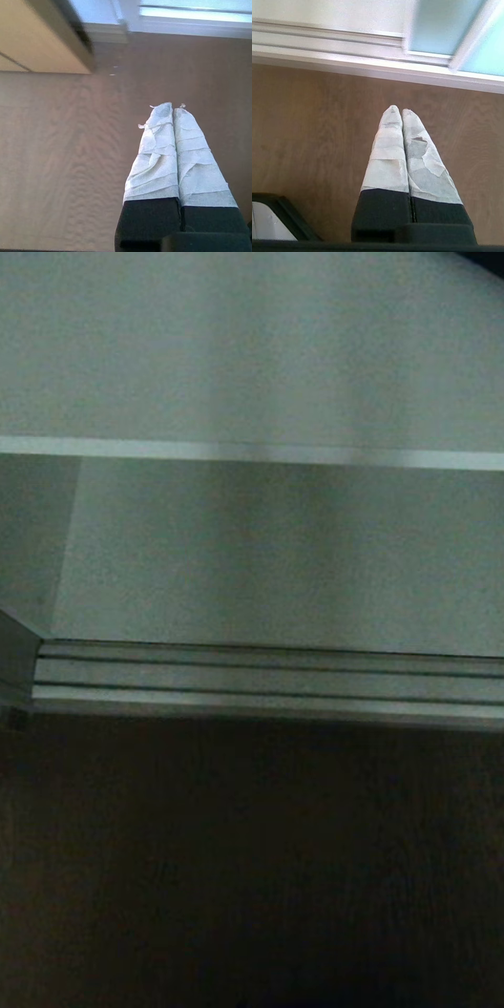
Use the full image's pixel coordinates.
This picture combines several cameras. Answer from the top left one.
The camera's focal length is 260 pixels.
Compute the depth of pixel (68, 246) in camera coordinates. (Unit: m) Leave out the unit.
0.65
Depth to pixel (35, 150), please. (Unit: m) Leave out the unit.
0.67
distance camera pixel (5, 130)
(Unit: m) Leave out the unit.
0.69
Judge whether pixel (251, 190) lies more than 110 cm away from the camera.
No.
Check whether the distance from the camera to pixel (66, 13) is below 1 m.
Yes.
